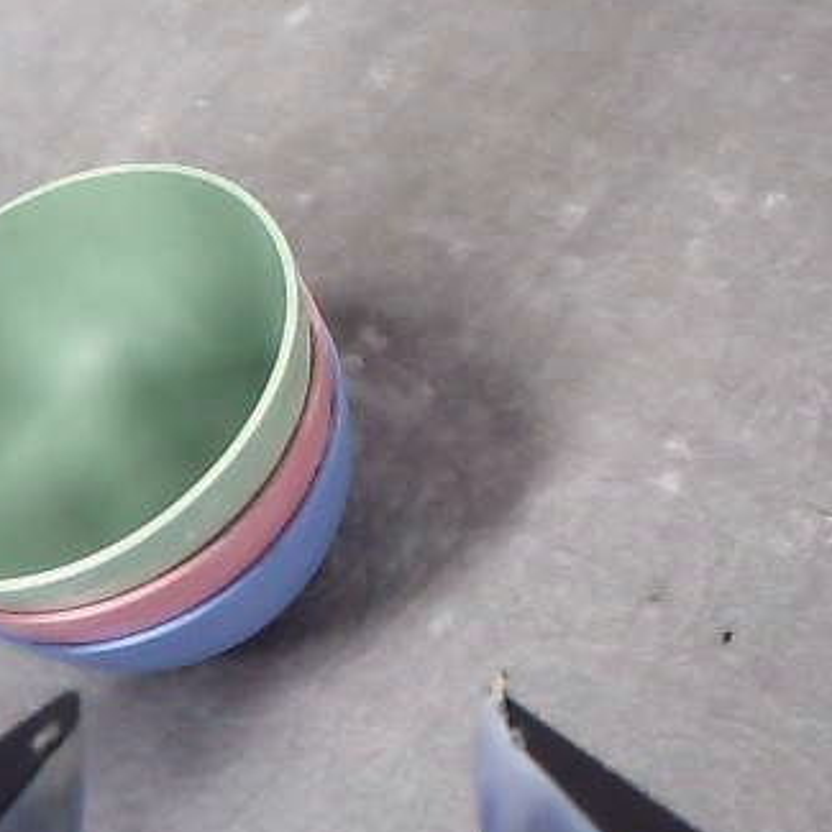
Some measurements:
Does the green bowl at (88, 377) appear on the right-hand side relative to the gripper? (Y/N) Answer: N
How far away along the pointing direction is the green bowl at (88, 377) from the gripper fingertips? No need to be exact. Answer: 0.28 m
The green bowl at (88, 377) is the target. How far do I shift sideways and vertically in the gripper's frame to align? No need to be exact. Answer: left 0.07 m and down 0.04 m
